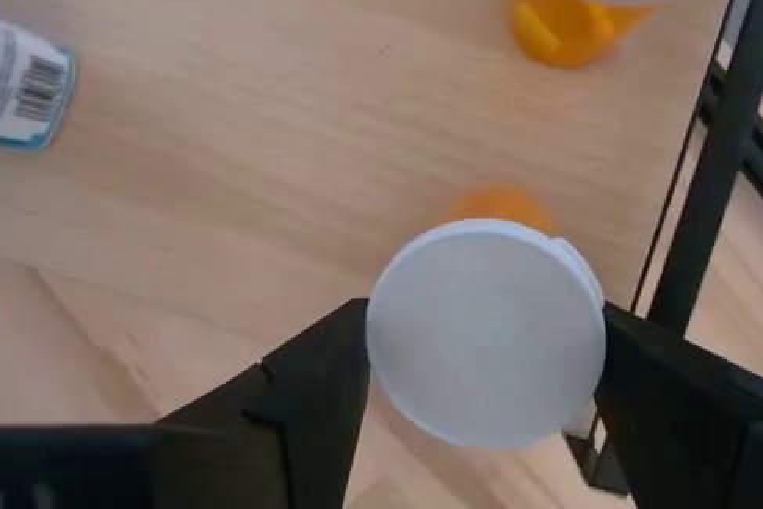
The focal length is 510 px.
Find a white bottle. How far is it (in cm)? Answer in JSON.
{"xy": [5, 71], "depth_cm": 14.5}
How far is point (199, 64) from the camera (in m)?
0.171
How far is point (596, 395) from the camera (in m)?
0.097
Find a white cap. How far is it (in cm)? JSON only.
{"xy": [486, 326], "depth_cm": 9.5}
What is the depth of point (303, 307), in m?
0.173
